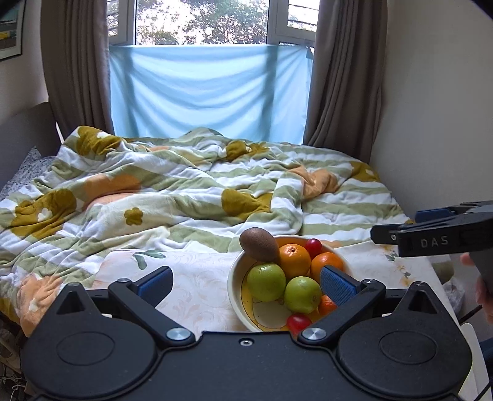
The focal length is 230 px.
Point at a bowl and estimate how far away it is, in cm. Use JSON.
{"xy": [259, 316], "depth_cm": 29.8}
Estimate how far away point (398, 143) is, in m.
1.00
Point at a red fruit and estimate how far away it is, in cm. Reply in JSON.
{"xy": [314, 245], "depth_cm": 35.9}
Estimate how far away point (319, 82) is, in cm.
113.6
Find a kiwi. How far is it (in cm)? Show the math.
Pixel: (257, 242)
Edges: (241, 233), (279, 255)
Size in the image = √((279 − 241)² + (255 − 233)²) = 44 px
Physical size ≈ 6.3 cm
Depth = focal length × physical size / size in the image = 230 × 6.3 / 44 = 32.9 cm
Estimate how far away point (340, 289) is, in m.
0.11
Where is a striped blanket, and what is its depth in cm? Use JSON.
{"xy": [189, 192], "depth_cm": 78.3}
